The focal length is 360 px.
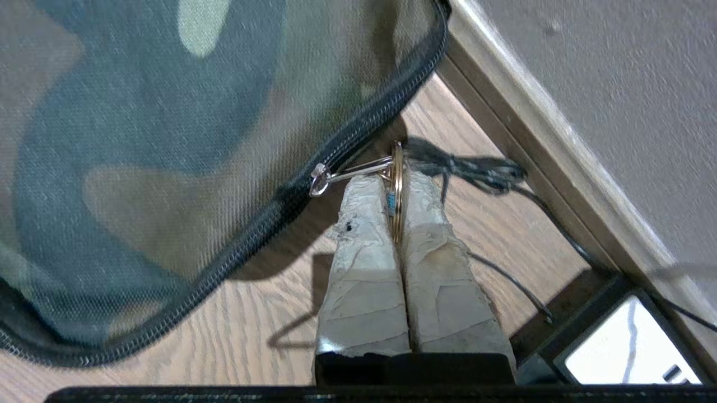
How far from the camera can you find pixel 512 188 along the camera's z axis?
1.015ft

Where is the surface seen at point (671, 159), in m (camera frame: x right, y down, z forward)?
(0.174, -0.023, 0.196)

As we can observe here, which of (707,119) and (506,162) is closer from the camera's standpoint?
(707,119)

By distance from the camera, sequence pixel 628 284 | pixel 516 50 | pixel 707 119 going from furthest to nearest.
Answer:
pixel 628 284
pixel 516 50
pixel 707 119

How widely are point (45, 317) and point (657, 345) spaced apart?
1.242ft

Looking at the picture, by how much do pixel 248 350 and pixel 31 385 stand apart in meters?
0.170

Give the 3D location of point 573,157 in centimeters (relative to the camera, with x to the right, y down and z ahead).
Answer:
(15.2, -3.2, 25.2)

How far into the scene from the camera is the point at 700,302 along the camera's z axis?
259 mm

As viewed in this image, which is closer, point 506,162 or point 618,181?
point 618,181

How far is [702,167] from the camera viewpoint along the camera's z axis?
0.185 meters

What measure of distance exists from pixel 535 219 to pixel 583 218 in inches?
1.52

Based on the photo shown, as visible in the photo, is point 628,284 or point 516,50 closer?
point 516,50

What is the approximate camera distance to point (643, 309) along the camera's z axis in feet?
0.893

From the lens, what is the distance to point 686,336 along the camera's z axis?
27.8 centimetres

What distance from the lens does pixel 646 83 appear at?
17.5cm

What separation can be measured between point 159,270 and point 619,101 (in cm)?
23.9

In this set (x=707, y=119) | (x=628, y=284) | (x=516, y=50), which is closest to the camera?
(x=707, y=119)

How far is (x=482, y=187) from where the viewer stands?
1.008ft

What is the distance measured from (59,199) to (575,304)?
34.2cm

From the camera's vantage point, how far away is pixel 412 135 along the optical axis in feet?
0.987

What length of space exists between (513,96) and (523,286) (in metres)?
0.167

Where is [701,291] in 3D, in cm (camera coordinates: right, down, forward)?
(24.6, 6.5, 25.4)

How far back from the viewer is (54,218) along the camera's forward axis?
120 millimetres
